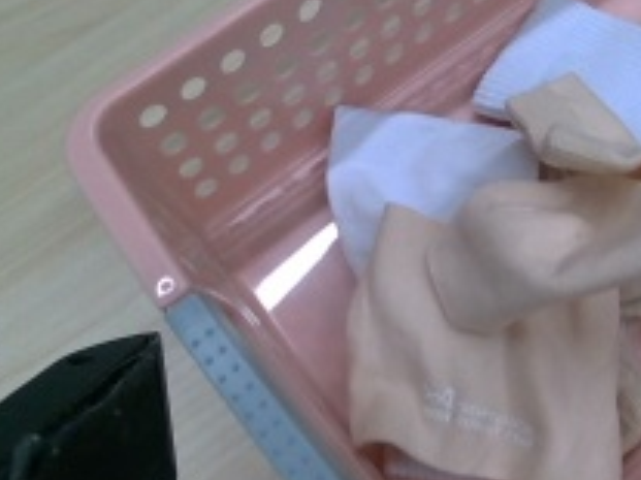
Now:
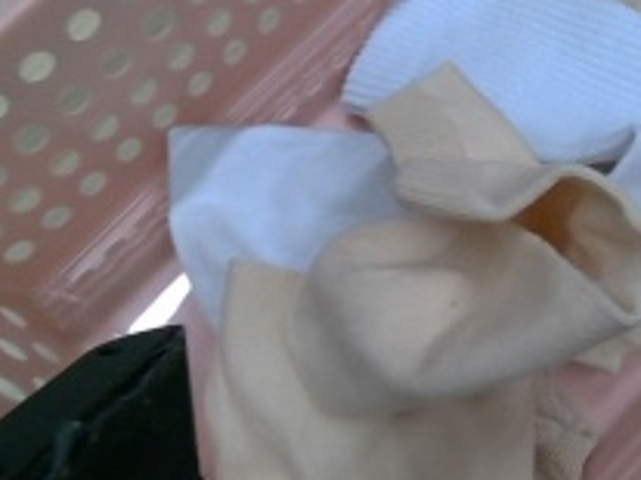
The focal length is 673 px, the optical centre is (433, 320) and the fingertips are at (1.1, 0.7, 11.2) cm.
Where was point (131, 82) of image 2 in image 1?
[323, 62]
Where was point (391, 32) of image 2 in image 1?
[517, 53]
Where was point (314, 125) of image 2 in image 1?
[450, 117]
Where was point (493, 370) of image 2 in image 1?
[620, 269]
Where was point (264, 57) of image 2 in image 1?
[412, 63]
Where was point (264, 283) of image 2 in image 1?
[413, 223]
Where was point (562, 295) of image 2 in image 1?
out of view
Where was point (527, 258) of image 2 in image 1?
out of view
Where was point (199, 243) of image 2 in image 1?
[352, 196]
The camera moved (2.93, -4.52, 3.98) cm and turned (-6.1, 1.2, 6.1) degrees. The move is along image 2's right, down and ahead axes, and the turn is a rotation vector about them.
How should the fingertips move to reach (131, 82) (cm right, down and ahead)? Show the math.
Match in image 1: (323, 62)
Lens distortion: small
With the camera's turn undone = (323, 62) rotated by (6.1, -1.2, -6.1) degrees = (271, -10)
Shift in x = 271 - 131 = 140 px
Pixels from centre = 271 - 433 = -162 px
Depth = (focal length * move right - pixels from centre * move ahead) / shift = (673 * 2.93 - (-162) * 3.98) / 140 = (1971.89 - (-644.76)) / 140 = 2616.65 / 140 = 18.7 cm
Right of the camera = (x - centre x) * depth / focal length = (131 - 433) * 18.7 / 673 = -8.4 cm
Down from the camera = (y - centre y) * depth / focal length = (82 - 320) * 18.7 / 673 = -6.6 cm
From the fingertips = (right, down, depth) - fingertips = (-8.4, -6.6, 18.7) - (1.1, 0.7, 11.2) = (-9.5, -7.3, 7.5) cm
Between the fingers? no
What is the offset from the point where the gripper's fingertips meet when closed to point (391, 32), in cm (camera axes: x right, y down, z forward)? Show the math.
Match in image 1: (517, 53)
Lens distortion: small
With the camera's turn undone = (517, 53) rotated by (6.1, -1.2, -6.1) degrees = (472, -40)
Shift in x = 472 - 391 = 81 px
Pixels from centre = 472 - 433 = 39 px
Depth = (focal length * move right - pixels from centre * move ahead) / shift = (673 * 2.93 - 39 * 3.98) / 81 = (1971.89 - 155.22) / 81 = 1816.67 / 81 = 22.4 cm
Right of the camera = (x - centre x) * depth / focal length = (391 - 433) * 22.4 / 673 = -1.4 cm
Down from the camera = (y - centre y) * depth / focal length = (32 - 320) * 22.4 / 673 = -9.6 cm
From the fingertips = (right, down, depth) - fingertips = (-1.4, -9.6, 22.4) - (1.1, 0.7, 11.2) = (-2.5, -10.3, 11.2) cm
Between the fingers? no
